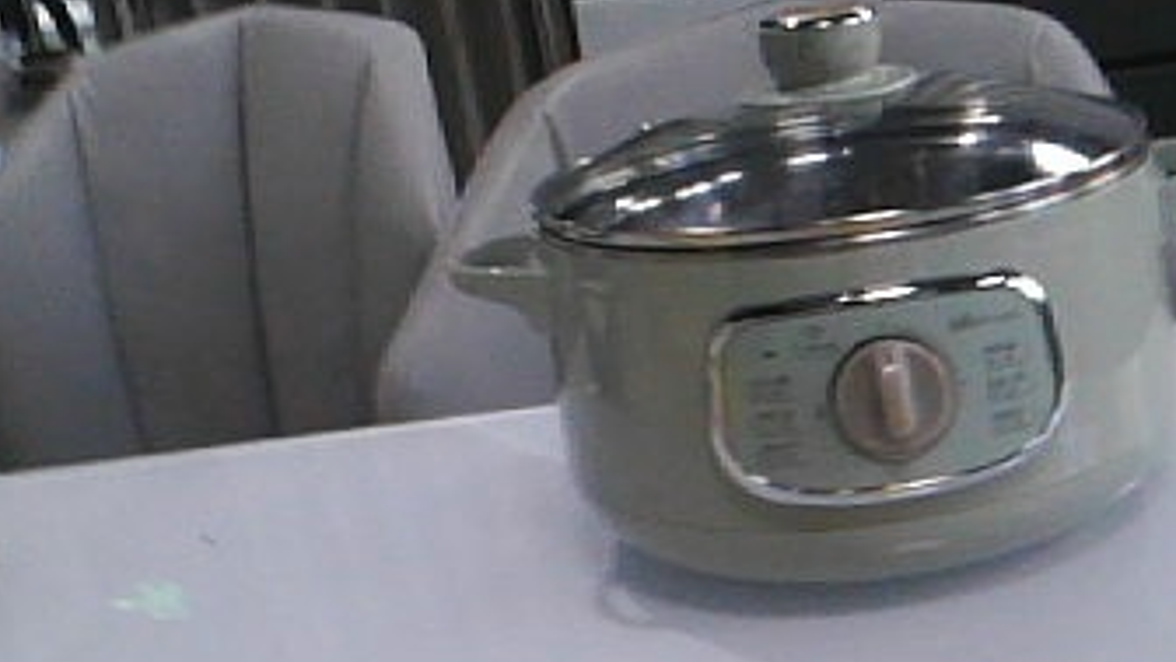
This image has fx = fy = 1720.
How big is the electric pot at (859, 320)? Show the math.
True size: about 25.9 cm
Opposite edges: (535, 196), (1167, 435)
Size in pixels = sqrt((1167 - 535)^2 + (435 - 196)^2) = 676 px
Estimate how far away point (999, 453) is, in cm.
58.3
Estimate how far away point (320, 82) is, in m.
1.50
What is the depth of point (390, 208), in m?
1.43
